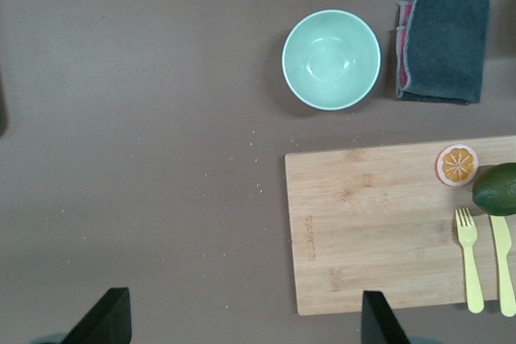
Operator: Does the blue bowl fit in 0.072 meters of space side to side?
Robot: Nope
